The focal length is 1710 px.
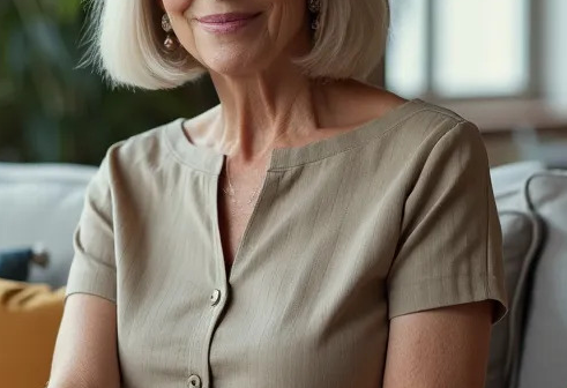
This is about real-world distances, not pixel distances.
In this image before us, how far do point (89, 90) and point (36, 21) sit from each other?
18 centimetres

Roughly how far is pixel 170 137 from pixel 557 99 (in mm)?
5006

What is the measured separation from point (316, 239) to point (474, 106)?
4713 millimetres

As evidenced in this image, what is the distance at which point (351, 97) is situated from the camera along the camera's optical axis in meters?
1.88

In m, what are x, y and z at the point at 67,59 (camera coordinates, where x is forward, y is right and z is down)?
(3.46, -0.44, -0.27)

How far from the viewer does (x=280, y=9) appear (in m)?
1.83

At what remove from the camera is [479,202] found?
173 centimetres

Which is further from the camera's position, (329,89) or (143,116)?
(143,116)

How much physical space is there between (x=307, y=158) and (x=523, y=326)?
506mm

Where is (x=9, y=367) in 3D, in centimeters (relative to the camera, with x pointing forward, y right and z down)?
(225, -36, 23)

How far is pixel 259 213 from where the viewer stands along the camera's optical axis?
1798mm

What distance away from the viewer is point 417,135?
177 centimetres

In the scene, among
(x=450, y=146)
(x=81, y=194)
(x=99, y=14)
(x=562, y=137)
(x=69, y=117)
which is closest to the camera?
(x=450, y=146)

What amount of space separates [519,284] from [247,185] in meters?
0.49

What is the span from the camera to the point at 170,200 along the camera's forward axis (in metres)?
1.88

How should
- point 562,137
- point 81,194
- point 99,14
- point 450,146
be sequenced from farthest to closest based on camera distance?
point 562,137, point 81,194, point 99,14, point 450,146

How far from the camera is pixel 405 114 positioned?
1.80 meters

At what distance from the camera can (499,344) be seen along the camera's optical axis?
217 centimetres

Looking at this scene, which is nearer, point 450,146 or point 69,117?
point 450,146

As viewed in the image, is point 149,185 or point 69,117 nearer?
point 149,185

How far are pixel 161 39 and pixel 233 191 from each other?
226 millimetres

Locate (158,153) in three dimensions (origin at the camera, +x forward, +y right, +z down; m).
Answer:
(1.95, -0.14, -0.05)

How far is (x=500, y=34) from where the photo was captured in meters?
6.66
